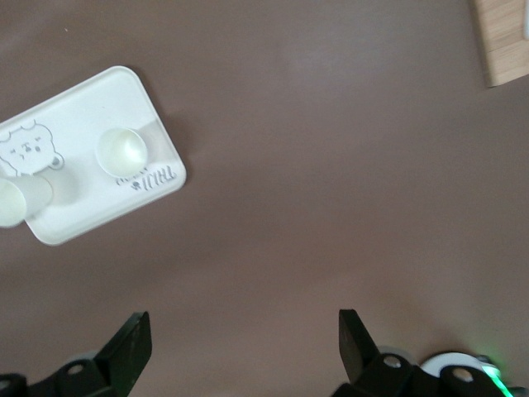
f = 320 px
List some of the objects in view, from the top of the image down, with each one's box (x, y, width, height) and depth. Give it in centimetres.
- light wooden board: [473, 0, 56, 86], 48.8 cm
- white tray: [0, 66, 186, 179], 54.6 cm
- white cup: [96, 127, 52, 51], 52.7 cm
- white cup: [0, 175, 53, 52], 50.1 cm

